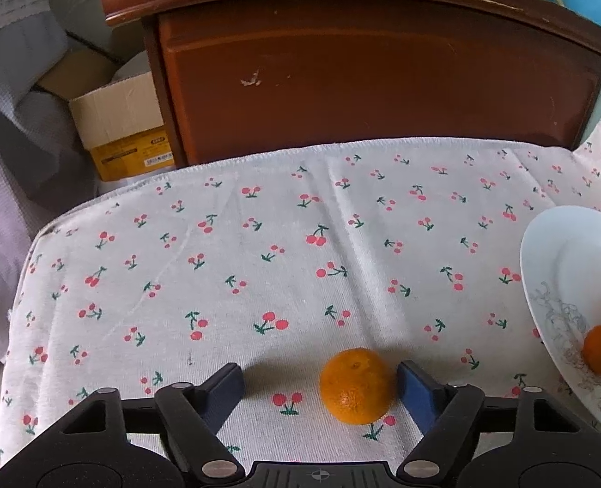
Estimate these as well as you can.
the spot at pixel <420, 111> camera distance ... 27.6 centimeters
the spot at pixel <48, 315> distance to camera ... 18.4 centimeters
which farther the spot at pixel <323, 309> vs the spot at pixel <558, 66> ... the spot at pixel <558, 66>
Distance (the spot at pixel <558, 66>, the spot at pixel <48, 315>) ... 48.1 centimeters
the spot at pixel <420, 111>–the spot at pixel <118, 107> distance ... 32.2 centimeters
